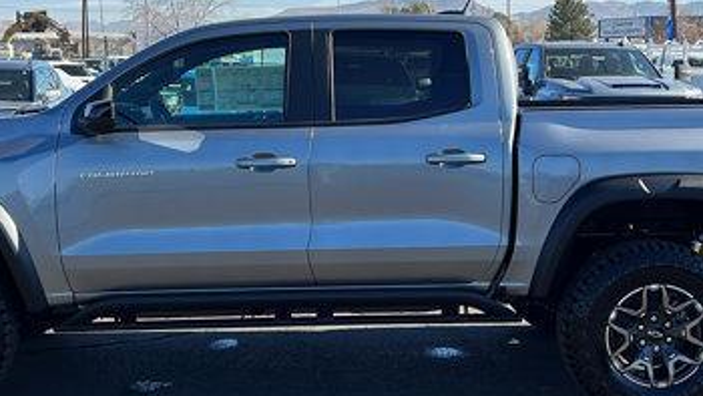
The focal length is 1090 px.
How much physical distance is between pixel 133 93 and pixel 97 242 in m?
0.71

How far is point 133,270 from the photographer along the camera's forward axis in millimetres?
4926

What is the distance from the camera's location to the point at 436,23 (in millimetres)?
5192

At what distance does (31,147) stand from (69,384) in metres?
1.40

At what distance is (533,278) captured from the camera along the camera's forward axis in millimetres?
5028

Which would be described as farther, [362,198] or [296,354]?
[296,354]

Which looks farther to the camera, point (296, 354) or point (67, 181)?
point (296, 354)

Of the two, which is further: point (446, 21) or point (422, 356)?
point (422, 356)

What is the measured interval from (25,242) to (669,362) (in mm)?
2983

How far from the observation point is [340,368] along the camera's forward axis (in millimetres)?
5885

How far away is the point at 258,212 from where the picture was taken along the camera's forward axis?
4.91m

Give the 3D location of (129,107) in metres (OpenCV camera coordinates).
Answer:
(-1.03, -0.42, 4.99)

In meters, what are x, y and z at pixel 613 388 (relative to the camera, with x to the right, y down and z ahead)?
(1.19, 0.86, 4.98)

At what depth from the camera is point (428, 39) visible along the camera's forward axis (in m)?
5.14

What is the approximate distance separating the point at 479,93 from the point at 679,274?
122cm

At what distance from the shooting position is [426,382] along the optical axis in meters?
5.64

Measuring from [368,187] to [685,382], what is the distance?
1.70 meters

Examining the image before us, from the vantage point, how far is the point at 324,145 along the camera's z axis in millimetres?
4916

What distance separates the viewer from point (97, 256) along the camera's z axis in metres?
4.89

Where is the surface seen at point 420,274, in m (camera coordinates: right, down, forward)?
(0.32, 0.35, 5.01)

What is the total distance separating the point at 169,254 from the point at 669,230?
240cm
